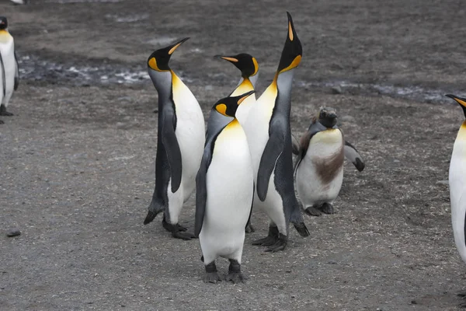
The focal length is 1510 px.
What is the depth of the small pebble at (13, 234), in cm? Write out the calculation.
Edge pixels: (6, 235), (21, 232)
Actual size: about 10.5 cm
Apparent size = sqrt((21 - 6)^2 + (235 - 232)^2) = 15 px
Distance = focal length * actual size / apparent size = 1510 * 10.5 / 15 = 1057.0 cm
